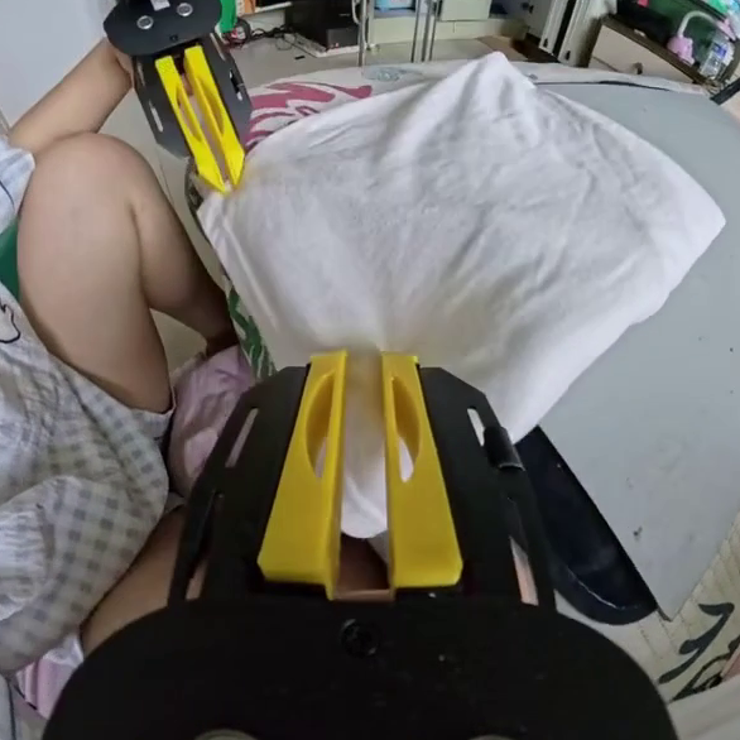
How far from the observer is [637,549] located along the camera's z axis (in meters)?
0.171

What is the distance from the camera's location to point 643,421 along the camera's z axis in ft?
0.671

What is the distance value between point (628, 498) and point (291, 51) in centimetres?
273.0

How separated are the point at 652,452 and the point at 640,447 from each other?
1.2 centimetres

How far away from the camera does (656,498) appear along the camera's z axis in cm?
18.2

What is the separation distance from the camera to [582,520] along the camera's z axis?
17.9 centimetres

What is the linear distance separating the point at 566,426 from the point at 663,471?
87 mm

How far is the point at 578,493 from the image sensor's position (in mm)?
184

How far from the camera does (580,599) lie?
0.541 ft

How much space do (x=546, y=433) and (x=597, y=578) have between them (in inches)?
3.85

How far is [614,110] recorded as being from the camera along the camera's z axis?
41.7 cm

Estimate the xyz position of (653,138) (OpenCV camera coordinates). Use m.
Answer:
(0.477, -0.385, 0.406)

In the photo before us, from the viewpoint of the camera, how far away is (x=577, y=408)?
206mm

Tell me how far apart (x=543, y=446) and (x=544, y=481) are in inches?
0.82

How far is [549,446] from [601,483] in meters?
0.044

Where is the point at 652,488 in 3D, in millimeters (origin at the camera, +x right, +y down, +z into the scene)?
(186, 78, 184)

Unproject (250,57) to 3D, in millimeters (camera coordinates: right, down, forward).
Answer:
(-773, -2028, 1707)

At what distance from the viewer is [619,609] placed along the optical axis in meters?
0.161
